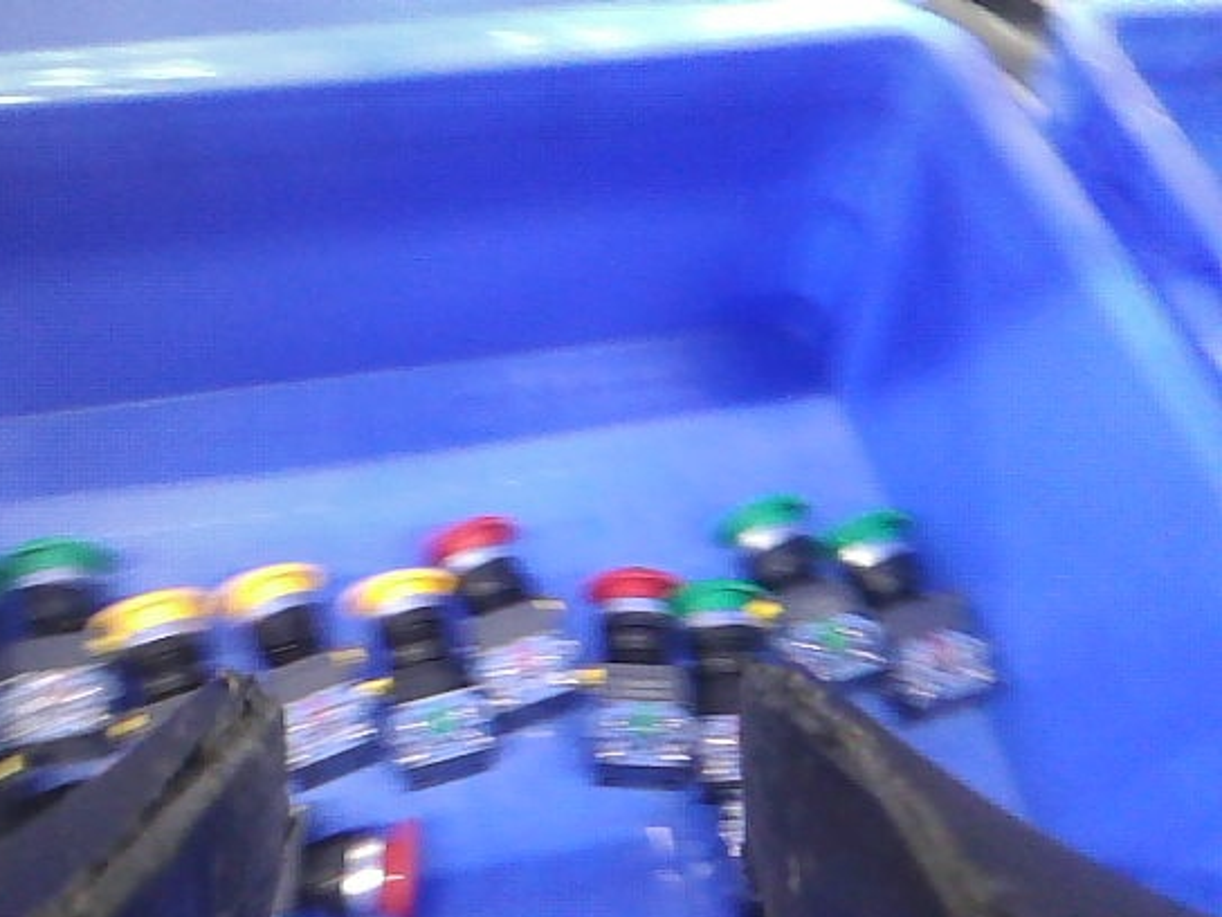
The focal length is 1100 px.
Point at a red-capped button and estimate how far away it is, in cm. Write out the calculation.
Position in the image: (475, 533)
Endpoints: (427, 549), (513, 523)
Size in pixels = sqrt((513 - 427)**2 + (549 - 523)**2) = 90 px
Physical size ~ 3.5 cm
Depth = focal length * physical size / size in pixels = 1100 * 3.5 / 90 = 42.8 cm
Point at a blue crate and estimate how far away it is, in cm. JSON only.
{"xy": [609, 270], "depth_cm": 47.0}
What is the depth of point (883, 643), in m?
0.41
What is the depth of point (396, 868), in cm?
35.7
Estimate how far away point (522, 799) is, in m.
0.40
